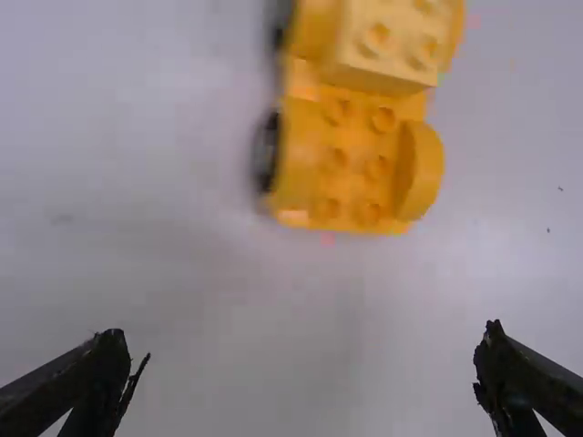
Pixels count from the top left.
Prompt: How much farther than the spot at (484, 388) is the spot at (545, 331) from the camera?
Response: Approximately 0.087 m.

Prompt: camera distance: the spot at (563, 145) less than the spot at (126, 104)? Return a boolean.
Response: False

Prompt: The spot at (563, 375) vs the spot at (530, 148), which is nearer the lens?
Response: The closer one is the spot at (563, 375).

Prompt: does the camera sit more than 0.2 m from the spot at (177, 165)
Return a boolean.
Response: False

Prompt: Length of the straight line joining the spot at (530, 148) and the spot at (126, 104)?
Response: Straight line: 0.171 m.

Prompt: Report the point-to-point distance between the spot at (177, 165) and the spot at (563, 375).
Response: About 0.118 m, straight-line.

